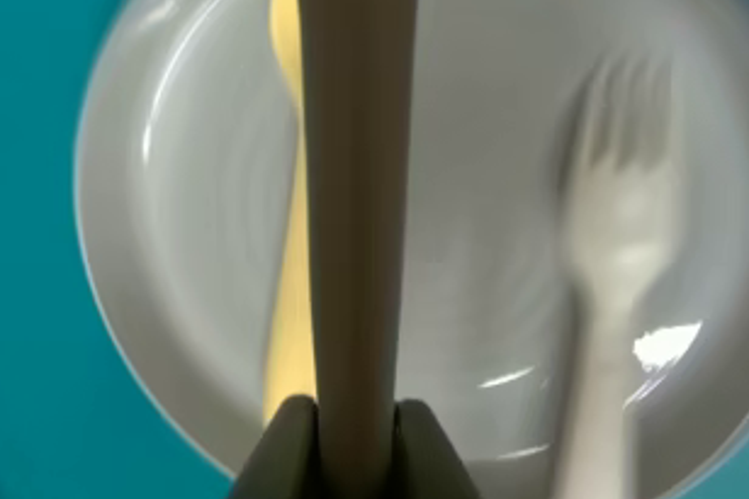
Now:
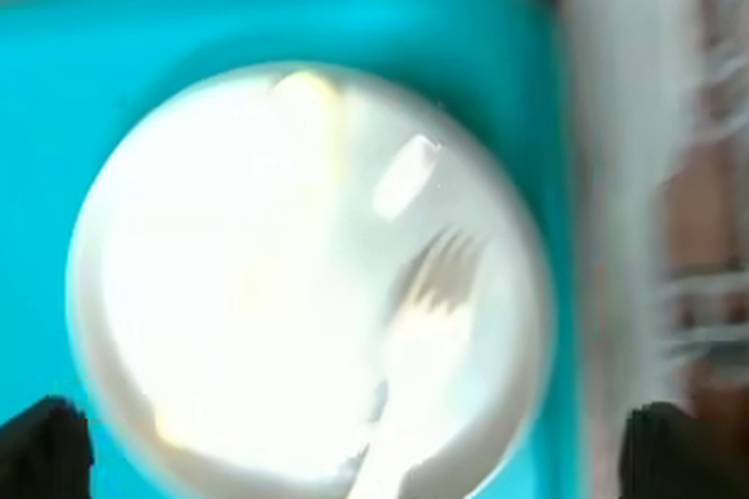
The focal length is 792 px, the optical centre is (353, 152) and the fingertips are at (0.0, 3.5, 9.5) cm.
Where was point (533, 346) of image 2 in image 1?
out of view
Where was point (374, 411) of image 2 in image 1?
[567, 336]
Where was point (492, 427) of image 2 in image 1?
out of view
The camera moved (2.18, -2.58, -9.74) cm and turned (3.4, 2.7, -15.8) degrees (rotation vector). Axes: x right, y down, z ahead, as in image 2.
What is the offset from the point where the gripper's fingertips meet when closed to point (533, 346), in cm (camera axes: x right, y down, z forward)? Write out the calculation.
Match in image 1: out of view, so can't triangulate
Estimated depth ≈ 28.6 cm
Right of the camera = (x - centre x) × depth / focal length = (533 - 353) × 28.6 / 792 = 6.5 cm
Down from the camera = (y - centre y) × depth / focal length = (346 - 152) × 28.6 / 792 = 7.0 cm
From the fingertips = (right, down, depth) - fingertips = (6.5, 7.0, 28.6) - (0.0, 3.5, 9.5) = (6.5, 3.5, 19.1) cm
Between the fingers? no
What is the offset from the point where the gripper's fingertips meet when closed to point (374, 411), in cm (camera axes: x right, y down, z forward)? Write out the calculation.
Match in image 1: (567, 336)
Lens distortion: small
With the camera's turn undone = (567, 336) rotated by (-3.4, -2.7, 15.8) degrees = (466, 431)
Disparity in x = 466 - 374 = 92 px
Pixels from centre = 466 - 353 = 113 px
Depth = (focal length × move right - pixels from centre × move ahead) / disparity = (792 × 2.18 - 113 × (-9.74)) / 92 = (1726.56 - (-1100.62)) / 92 = 2827.18 / 92 = 30.7 cm
Right of the camera = (x - centre x) × depth / focal length = (374 - 353) × 30.7 / 792 = 0.8 cm
Down from the camera = (y - centre y) × depth / focal length = (411 - 152) × 30.7 / 792 = 10.0 cm
From the fingertips = (right, down, depth) - fingertips = (0.8, 10.0, 30.7) - (0.0, 3.5, 9.5) = (0.8, 6.5, 21.2) cm
Between the fingers? no
